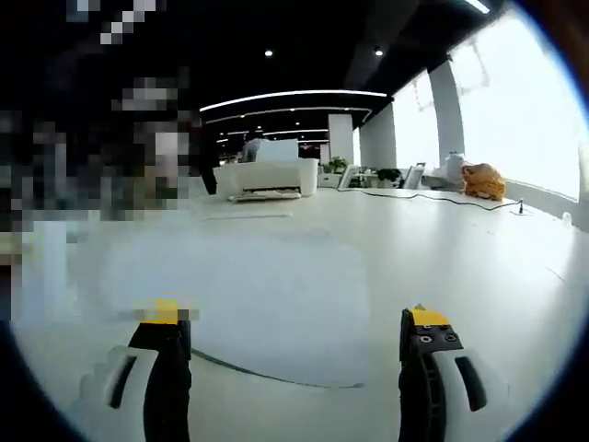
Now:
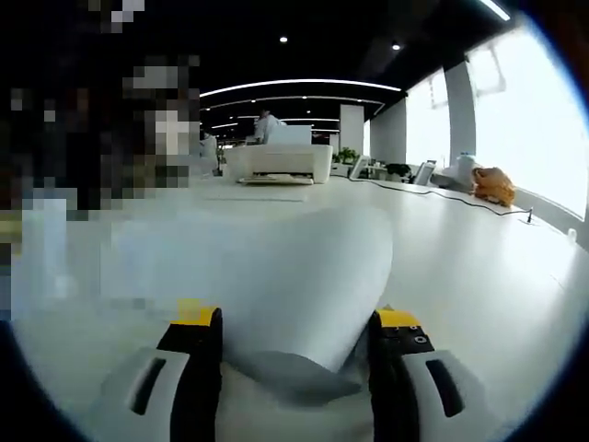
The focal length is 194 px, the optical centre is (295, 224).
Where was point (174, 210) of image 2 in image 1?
[168, 230]
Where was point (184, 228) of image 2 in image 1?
[177, 248]
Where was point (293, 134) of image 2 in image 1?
[279, 150]
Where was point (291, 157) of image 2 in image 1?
[278, 172]
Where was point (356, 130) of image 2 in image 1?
[345, 138]
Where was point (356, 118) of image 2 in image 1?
[345, 126]
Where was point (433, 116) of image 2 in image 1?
[420, 118]
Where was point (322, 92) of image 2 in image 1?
[310, 103]
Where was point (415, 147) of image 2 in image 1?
[405, 151]
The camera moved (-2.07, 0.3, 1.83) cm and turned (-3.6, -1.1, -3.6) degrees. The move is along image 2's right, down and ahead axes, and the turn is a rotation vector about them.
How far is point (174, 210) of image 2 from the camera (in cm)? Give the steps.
Match in image 1: (168, 230)
Lens distortion: too large to triangulate
Depth: about 37.7 cm
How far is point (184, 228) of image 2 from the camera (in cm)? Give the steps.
Match in image 1: (177, 248)
Lens distortion: too large to triangulate
Depth: about 26.8 cm
